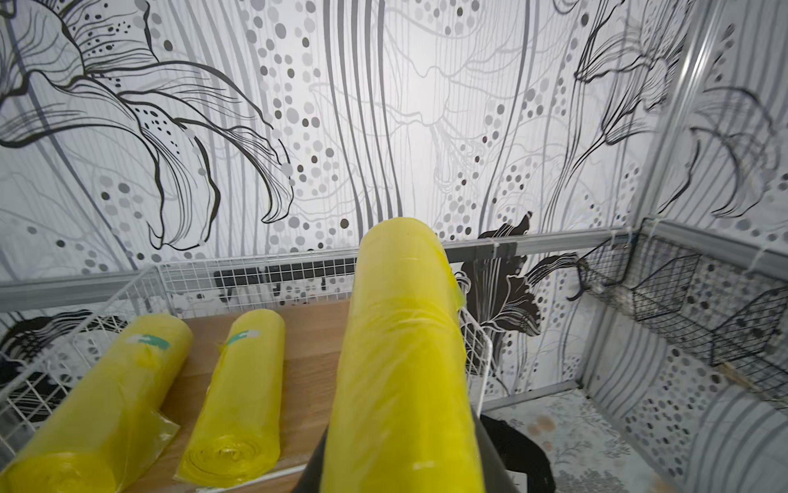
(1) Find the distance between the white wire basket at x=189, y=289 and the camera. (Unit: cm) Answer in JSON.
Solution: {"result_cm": 44.4}
